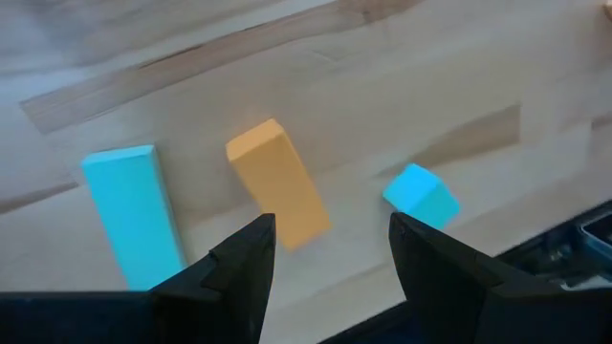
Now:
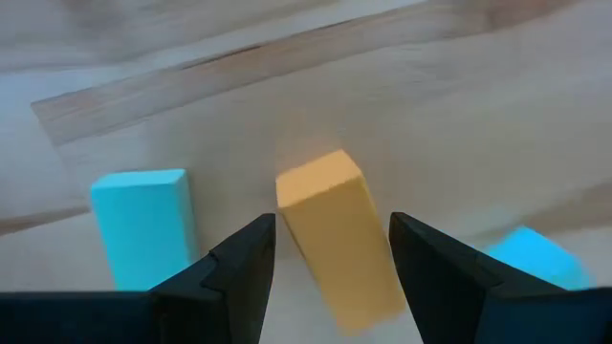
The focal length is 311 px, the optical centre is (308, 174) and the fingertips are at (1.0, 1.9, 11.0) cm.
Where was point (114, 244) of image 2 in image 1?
[106, 205]
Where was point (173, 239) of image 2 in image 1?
[153, 195]
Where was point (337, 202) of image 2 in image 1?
[269, 152]
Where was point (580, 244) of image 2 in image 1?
[452, 173]
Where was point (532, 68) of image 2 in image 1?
[399, 49]
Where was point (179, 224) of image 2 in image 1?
[156, 182]
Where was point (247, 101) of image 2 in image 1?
[196, 87]
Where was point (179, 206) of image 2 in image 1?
[154, 172]
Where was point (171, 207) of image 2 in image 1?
[148, 173]
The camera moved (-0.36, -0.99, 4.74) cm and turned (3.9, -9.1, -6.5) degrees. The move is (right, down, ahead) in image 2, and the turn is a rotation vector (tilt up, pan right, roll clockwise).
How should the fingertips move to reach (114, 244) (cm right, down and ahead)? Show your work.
In image 1: (106, 205)
Lens distortion: small
Corrected for the turn = (106, 205) rotated by (-3.9, 9.1, 6.5) degrees = (166, 204)
Parallax in x = 166 - 114 = 52 px
Pixels from centre = 166 - 308 = -142 px
Depth = (focal length * move right - pixels from centre * move ahead) / parallax = (311 * (-0.36) - (-142) * 4.74) / 52 = (-111.96 - (-673.08)) / 52 = 561.12 / 52 = 10.8 cm
Right of the camera = (x - centre x) * depth / focal length = (114 - 308) * 10.8 / 311 = -6.7 cm
Down from the camera = (y - centre y) * depth / focal length = (244 - 174) * 10.8 / 311 = 2.4 cm
Offset = (right, down, depth) - fingertips = (-6.7, 2.4, 10.8) - (1.0, 1.9, 11.0) = (-7.7, 0.5, -0.2) cm
Between the fingers? no
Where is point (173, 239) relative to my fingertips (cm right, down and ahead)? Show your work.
In image 1: (153, 195)
Lens distortion: small
Corrected for the turn = (153, 195) rotated by (-3.9, 9.1, 6.5) degrees = (208, 200)
Parallax in y = 200 - 239 = -39 px
Pixels from centre = 200 - 174 = 26 px
Depth = (focal length * move down - pixels from centre * move ahead) / parallax = (311 * (-0.99) - 26 * 4.74) / (-39) = (-307.89 - 123.24) / (-39) = -431.13 / (-39) = 11.1 cm
Right of the camera = (x - centre x) * depth / focal length = (173 - 308) * 11.1 / 311 = -4.8 cm
Down from the camera = (y - centre y) * depth / focal length = (239 - 174) * 11.1 / 311 = 2.3 cm
Offset = (right, down, depth) - fingertips = (-4.8, 2.3, 11.1) - (1.0, 1.9, 11.0) = (-5.8, 0.4, 0.1) cm
Between the fingers? no
